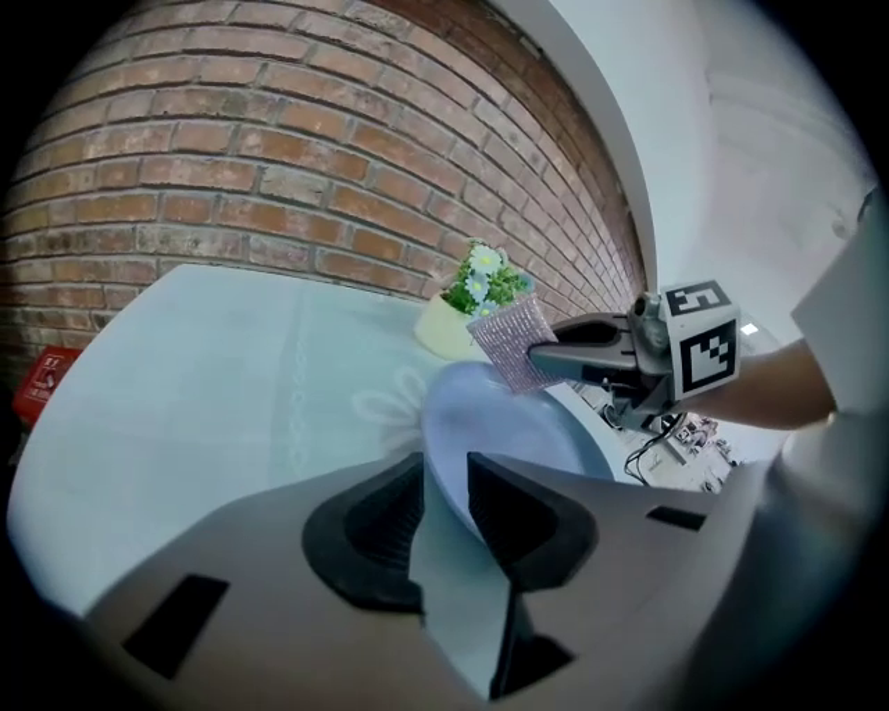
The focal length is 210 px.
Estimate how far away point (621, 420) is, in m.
0.18
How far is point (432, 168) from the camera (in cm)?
31.9
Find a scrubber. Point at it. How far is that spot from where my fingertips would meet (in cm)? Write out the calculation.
Where the fingertips would meet: pixel (458, 451), depth ≈ 11.0 cm
Scrubber: pixel (511, 340), depth ≈ 21.1 cm
Ahead = object depth - fingertip depth = 21.1 - 11.0 = 10.1 cm
Right of the fingertips ≈ 6.2 cm
Down from the fingertips ≈ -6.8 cm
Straight-line distance = sqrt(ahead^2 + right^2 + down^2) = sqrt(10.1^2 + 6.2^2 + (-6.8)^2) = 13.7 cm
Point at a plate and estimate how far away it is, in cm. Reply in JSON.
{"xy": [506, 438], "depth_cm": 23.0}
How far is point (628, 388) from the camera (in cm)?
16.1
